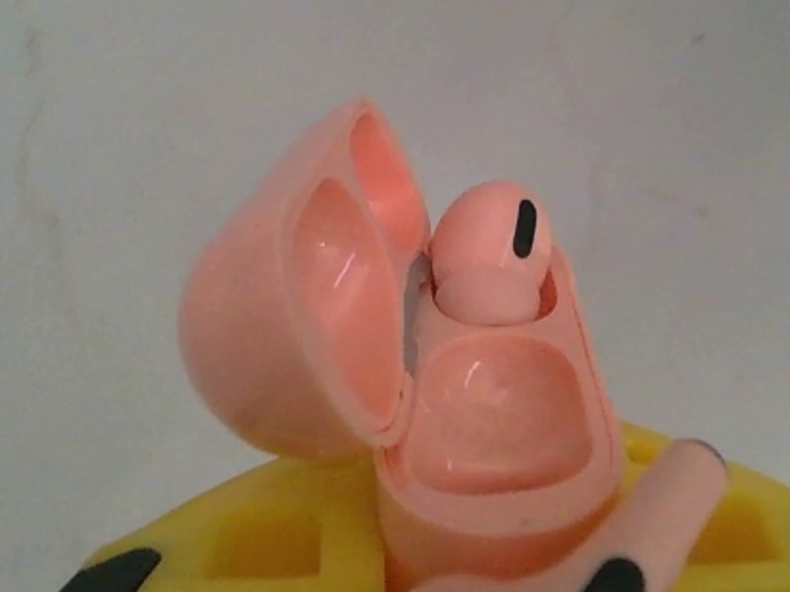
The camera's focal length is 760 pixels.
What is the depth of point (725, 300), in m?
0.228
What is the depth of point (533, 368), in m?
0.078
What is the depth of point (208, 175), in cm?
21.7
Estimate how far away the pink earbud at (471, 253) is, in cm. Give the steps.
True span: about 1.5 cm
Endpoints: (429, 253), (550, 253)
Apparent span = 550 - 429 = 121 px
Depth = focal length * true span / apparent span = 760 * 1.5 / 121 = 9.4 cm
